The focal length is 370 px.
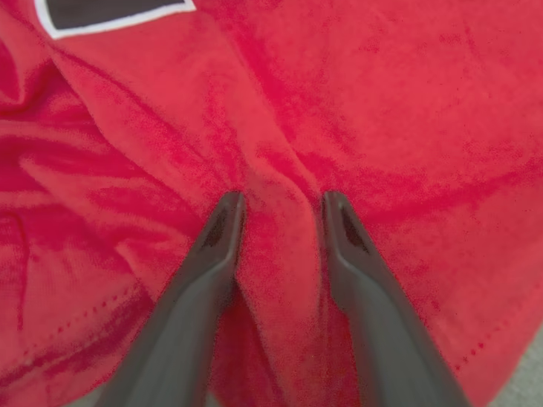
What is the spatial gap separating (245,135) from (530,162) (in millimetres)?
79

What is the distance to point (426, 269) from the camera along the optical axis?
9.7 centimetres

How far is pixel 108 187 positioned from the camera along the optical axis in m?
0.101

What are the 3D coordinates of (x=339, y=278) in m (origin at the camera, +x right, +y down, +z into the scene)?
(0.015, 0.017, 0.082)

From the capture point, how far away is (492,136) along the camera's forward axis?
9.9 cm

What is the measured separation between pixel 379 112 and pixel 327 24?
0.099ft

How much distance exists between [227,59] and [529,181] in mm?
90

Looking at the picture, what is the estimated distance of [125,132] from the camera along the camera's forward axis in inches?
3.93

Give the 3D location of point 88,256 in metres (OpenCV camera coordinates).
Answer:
(-0.051, 0.015, 0.102)

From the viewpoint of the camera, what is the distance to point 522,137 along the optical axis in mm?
99

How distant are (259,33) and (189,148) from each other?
1.60 inches

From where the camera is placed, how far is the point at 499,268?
0.308 ft

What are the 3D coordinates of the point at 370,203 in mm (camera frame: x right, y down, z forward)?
(27, 0, 100)

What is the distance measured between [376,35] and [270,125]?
0.040m

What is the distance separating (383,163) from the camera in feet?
0.324

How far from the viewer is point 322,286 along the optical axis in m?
0.093

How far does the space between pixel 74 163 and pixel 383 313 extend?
0.298 ft

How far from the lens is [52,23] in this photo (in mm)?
98
